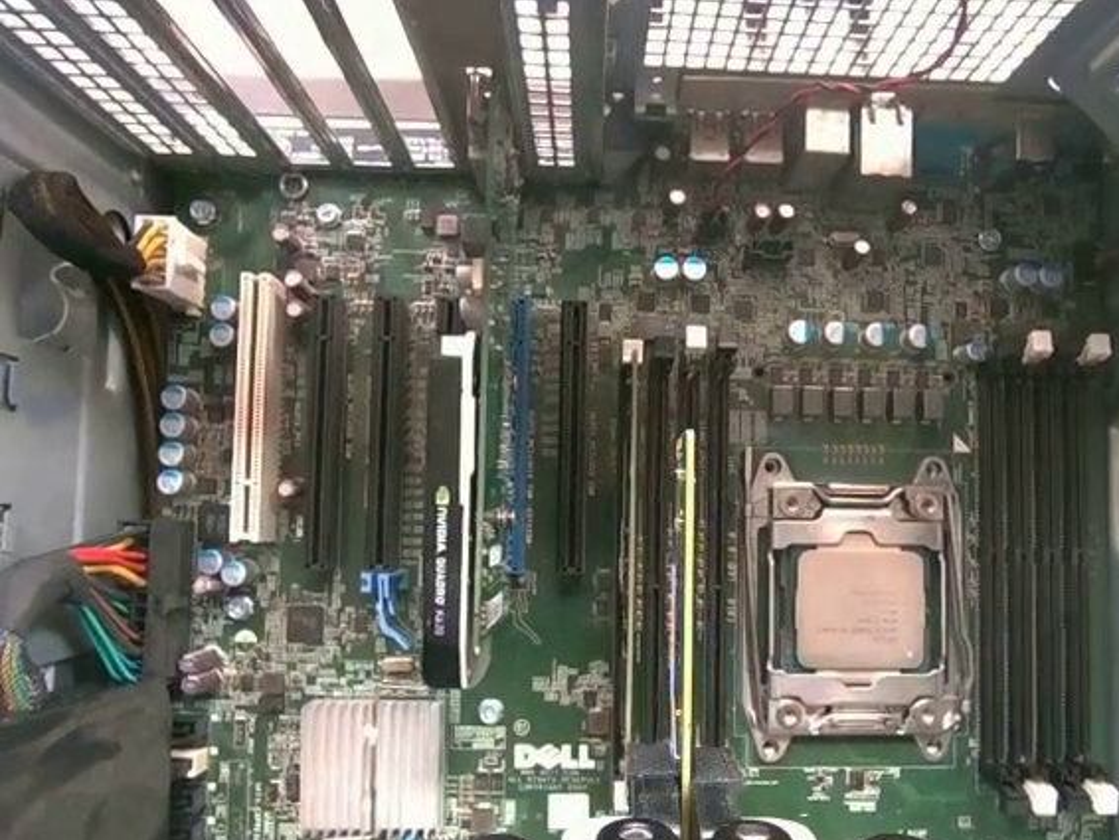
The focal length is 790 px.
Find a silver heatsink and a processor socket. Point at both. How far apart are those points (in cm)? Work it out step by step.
Silver heatsink: at (374, 763), depth ≈ 24.4 cm
Processor socket: at (857, 609), depth ≈ 25.8 cm
Offset in the image plane ≈ 16.2 cm
Depth offset = 25.8 − 24.4 = 1.4 cm
Total distance = √(offset in the image plane² + depth offset²) = √(16.2² + 1.4²) = 16.3 cm
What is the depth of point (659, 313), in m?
0.267
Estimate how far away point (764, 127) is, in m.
0.237
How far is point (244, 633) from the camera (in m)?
0.255
